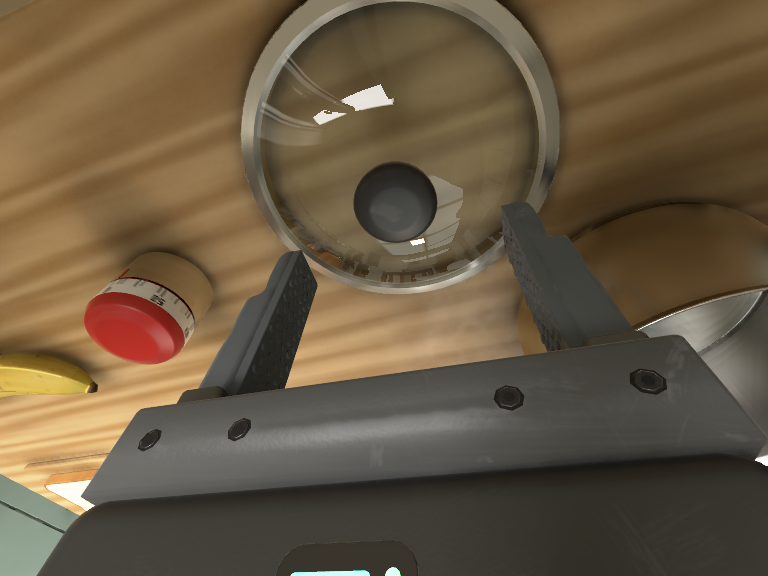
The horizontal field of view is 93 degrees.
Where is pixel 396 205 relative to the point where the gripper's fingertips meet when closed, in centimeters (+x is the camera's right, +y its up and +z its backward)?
(-0.1, 2.2, -1.9)

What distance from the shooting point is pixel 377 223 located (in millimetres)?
179

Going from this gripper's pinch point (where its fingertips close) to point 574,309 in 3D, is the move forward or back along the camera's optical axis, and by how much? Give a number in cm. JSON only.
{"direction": "back", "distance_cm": 6.6}

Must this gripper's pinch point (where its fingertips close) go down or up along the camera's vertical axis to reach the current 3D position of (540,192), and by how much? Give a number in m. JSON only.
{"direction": "up", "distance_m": 0.039}

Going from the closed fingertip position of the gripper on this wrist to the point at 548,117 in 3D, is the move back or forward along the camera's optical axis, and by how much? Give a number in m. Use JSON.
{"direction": "forward", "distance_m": 0.034}

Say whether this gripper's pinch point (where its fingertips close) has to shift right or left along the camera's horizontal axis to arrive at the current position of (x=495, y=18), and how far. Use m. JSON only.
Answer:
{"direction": "right", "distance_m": 0.043}

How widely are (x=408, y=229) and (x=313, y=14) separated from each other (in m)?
0.107

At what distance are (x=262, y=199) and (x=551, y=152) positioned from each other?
0.169 meters

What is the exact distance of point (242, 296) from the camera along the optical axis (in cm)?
28.9

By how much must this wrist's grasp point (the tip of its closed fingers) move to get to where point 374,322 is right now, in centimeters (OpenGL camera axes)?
(-1.5, -4.5, -14.6)

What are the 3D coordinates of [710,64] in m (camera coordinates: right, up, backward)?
(0.163, 0.111, -0.181)

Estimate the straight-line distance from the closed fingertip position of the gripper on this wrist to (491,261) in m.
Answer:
0.111

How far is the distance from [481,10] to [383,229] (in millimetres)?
106

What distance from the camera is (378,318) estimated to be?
297mm

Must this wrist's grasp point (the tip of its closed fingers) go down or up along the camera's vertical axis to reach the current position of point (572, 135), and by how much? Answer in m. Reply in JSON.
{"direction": "up", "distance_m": 0.069}

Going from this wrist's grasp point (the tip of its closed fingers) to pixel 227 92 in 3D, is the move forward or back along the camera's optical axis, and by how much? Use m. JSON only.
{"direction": "forward", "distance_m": 0.046}

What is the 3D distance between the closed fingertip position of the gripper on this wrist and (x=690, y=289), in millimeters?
136

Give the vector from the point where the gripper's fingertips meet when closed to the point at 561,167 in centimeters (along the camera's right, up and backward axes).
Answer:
(9.8, 5.5, -6.2)

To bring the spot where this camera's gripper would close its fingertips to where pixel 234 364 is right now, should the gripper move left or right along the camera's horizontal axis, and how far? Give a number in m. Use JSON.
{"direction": "left", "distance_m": 0.051}

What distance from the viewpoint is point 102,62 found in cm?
19.4
